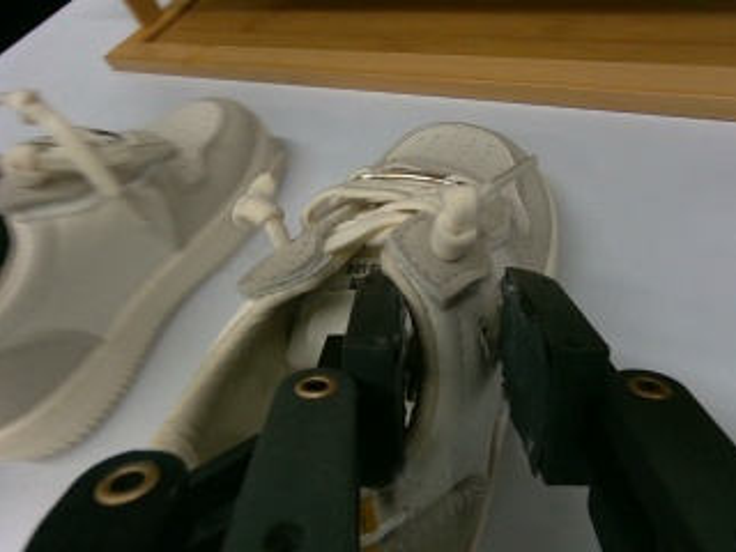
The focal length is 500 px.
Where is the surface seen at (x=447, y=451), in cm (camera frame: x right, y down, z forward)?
(1.3, 2.9, 8.3)

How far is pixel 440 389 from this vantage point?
0.273ft

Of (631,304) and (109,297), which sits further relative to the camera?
(109,297)

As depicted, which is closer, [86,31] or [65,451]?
[65,451]

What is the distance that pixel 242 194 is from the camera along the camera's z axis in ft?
0.70

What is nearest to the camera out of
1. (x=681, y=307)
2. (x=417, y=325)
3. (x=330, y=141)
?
(x=417, y=325)

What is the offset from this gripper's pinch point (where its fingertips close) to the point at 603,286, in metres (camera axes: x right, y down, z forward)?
(0.057, -0.003, 0.043)

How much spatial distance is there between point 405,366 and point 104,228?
0.13 metres

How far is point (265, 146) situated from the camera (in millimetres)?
228

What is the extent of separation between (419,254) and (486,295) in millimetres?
15

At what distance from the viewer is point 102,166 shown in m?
0.17

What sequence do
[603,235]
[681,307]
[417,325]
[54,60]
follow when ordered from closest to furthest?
[417,325] < [681,307] < [603,235] < [54,60]

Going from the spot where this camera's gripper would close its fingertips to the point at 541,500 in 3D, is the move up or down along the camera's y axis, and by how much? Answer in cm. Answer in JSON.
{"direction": "down", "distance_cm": 5.1}

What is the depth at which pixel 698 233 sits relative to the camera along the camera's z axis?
0.15m

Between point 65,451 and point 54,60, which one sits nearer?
point 65,451

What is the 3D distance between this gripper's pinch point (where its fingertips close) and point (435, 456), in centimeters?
3.8

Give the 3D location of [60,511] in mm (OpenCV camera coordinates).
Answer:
(-31, 24, 54)

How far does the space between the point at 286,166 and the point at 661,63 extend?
0.558ft

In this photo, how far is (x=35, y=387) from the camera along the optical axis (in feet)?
0.55

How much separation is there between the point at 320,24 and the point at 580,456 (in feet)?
0.98

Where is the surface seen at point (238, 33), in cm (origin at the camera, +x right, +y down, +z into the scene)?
(-8.3, -15.6, 32.8)

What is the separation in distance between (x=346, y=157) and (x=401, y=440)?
0.571 ft

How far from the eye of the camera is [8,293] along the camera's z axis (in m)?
0.15

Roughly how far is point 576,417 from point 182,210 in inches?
6.51

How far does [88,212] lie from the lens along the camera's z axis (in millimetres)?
163

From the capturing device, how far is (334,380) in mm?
71

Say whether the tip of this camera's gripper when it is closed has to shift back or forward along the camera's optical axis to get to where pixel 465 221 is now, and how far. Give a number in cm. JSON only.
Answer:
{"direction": "back", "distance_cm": 2.2}
